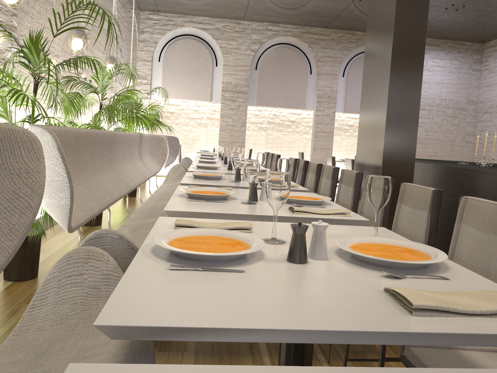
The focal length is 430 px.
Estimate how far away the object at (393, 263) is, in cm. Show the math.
Edge pixels: (335, 241), (446, 259)
Physical size ~ 33.7 cm
Apparent size = sqrt((446 - 335)**2 + (259 - 241)**2) = 112 px
Distance from the camera = focal length * physical size / apparent size = 430 * 33.7 / 112 = 129.4 cm
